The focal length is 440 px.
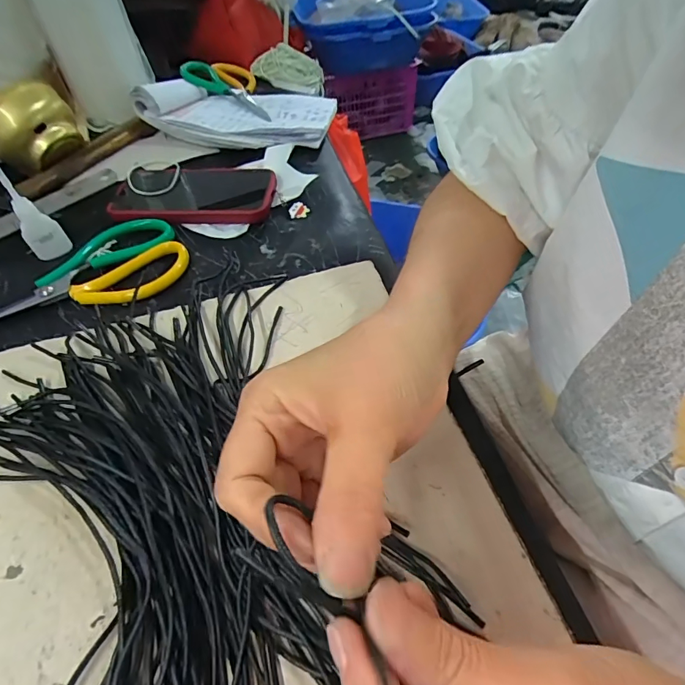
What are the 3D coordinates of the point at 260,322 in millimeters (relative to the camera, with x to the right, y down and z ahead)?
(-62, -15, 329)

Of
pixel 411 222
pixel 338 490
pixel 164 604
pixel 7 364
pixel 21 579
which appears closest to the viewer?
pixel 338 490

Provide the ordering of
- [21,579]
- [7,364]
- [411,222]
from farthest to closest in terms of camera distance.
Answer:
[411,222] > [7,364] > [21,579]

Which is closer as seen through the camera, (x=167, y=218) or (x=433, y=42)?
(x=167, y=218)

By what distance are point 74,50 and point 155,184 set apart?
27.7 centimetres

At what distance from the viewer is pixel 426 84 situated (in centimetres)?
226.3

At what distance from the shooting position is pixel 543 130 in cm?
25.3

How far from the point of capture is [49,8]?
51.5 cm

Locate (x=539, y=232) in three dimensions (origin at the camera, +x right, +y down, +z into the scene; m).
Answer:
(0.129, -0.072, 0.286)

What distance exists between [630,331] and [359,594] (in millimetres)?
195

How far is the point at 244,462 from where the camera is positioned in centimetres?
15.6

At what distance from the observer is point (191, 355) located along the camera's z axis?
11.86 inches

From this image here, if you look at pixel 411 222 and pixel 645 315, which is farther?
pixel 411 222

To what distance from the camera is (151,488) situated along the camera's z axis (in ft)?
0.794

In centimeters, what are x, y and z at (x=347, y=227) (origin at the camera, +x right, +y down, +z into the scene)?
(0.5, -11.3, 43.0)

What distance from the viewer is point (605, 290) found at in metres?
0.231

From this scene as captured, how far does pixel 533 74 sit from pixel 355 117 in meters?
2.153

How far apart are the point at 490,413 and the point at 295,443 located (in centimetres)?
25.1

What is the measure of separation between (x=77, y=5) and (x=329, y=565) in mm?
669

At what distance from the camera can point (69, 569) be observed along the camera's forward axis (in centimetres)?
23.0

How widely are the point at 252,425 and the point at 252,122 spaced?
50.1 cm

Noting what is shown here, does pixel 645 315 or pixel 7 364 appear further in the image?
pixel 7 364

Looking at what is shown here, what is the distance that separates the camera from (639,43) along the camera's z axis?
20.5 centimetres
